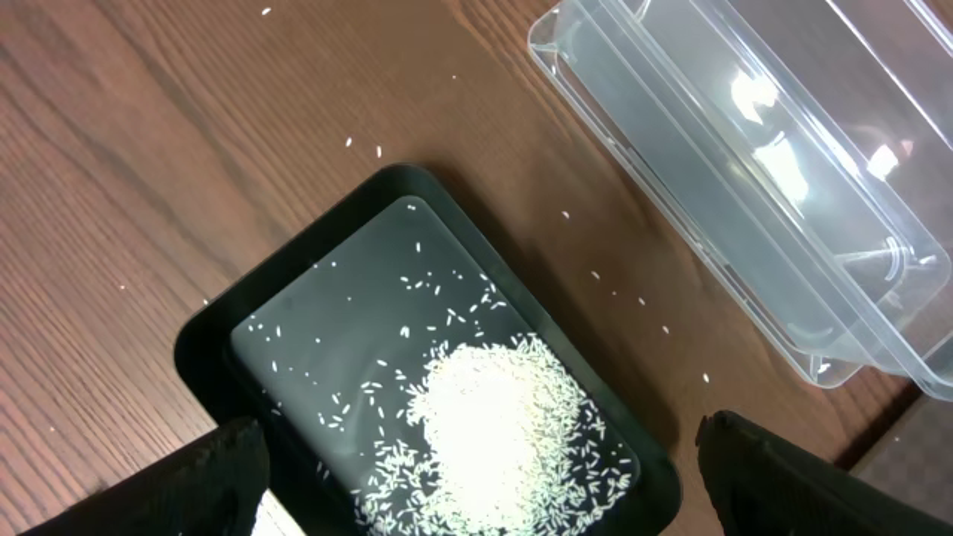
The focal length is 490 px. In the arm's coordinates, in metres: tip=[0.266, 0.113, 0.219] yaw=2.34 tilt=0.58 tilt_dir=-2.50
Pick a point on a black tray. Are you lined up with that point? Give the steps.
Black tray: at (313, 285)
Where the gripper would land: (450, 358)
Error right in the image ≈ -0.091 m
Error up in the image ≈ 0.048 m
Image right, in the arm's axes = (cos(yaw), sin(yaw)) = (cos(2.34), sin(2.34)) = (-0.696, 0.718)
Image up, in the arm's axes = (-sin(yaw), cos(yaw)) = (-0.718, -0.696)
Move = error right × image right + error up × image up = -0.091 × (-0.696, 0.718) + 0.048 × (-0.718, -0.696) = (0.029, -0.099) m
Target = tip + move = (0.266, 0.113) + (0.029, -0.099) = (0.295, 0.014) m
Distance to move = √(0.029² + (-0.099)²) = 0.103 m
Lined up (within 0.02 m)? 0.103 ≥ 0.02, so no
